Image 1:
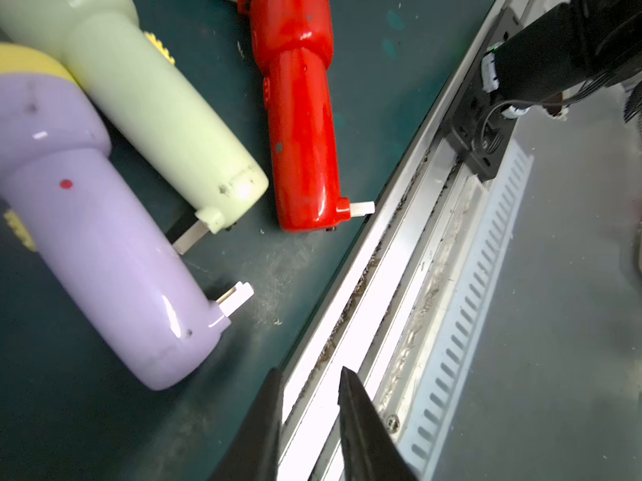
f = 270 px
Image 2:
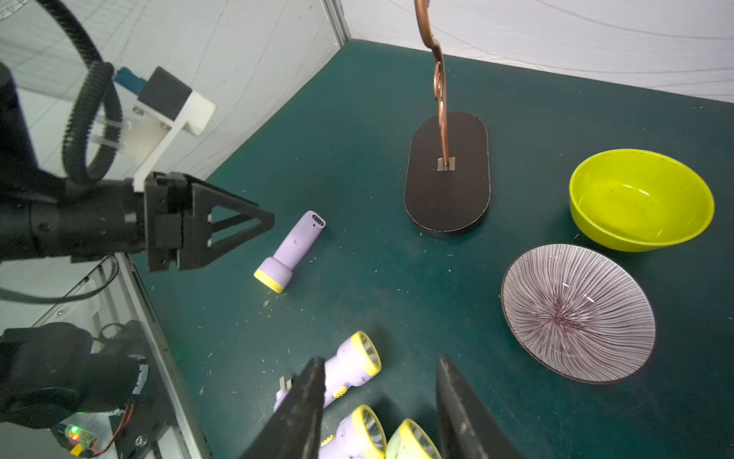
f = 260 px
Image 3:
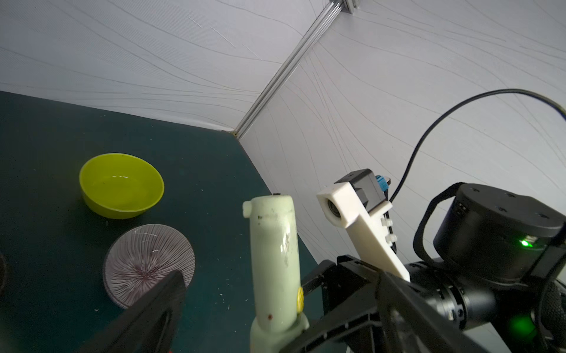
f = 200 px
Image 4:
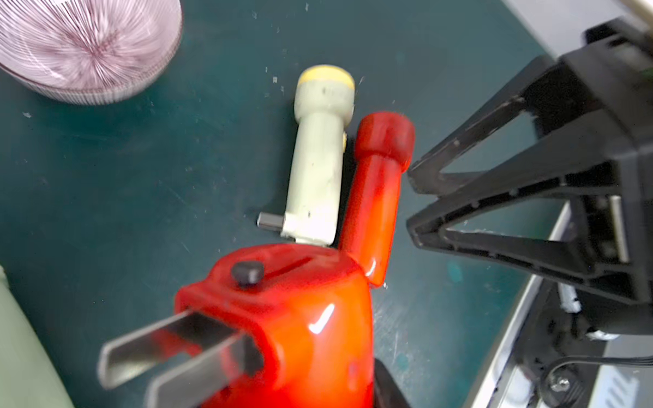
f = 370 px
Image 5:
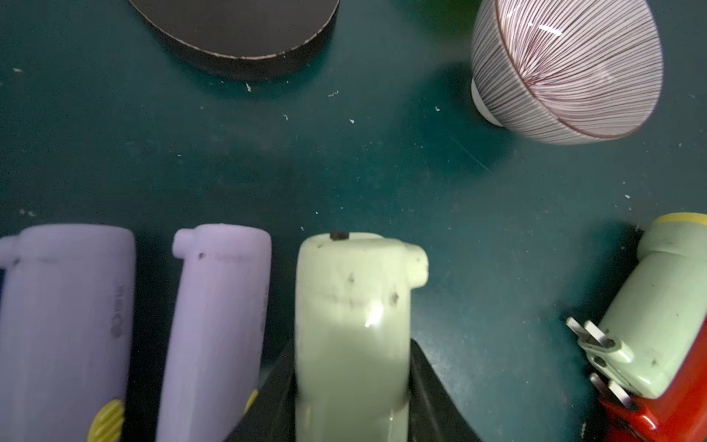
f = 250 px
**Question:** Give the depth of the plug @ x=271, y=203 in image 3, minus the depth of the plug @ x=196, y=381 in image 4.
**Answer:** 3.2 inches.

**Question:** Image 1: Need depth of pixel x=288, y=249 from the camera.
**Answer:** 6.4 inches.

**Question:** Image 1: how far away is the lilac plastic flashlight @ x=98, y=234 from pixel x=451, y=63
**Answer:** 11.9 inches.

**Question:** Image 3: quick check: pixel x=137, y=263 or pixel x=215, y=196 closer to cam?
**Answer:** Pixel x=137, y=263.

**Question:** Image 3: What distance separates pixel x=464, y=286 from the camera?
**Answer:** 6.2 inches.

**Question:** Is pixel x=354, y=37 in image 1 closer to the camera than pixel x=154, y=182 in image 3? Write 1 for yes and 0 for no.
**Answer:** 1

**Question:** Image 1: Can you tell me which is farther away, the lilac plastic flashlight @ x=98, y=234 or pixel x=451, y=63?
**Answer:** Pixel x=451, y=63.

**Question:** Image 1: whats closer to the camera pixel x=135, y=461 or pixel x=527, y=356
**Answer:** Pixel x=135, y=461.

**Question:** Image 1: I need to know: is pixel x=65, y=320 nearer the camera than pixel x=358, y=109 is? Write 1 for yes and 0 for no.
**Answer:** 1

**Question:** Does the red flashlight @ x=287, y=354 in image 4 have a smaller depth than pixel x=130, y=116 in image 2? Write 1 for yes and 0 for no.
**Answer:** 1

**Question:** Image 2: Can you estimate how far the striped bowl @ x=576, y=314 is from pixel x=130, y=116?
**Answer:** 16.9 inches.

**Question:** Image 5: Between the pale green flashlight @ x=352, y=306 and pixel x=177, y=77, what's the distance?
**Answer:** 5.9 inches.

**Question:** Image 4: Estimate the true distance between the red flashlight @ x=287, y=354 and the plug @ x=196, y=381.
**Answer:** 0.6 inches.

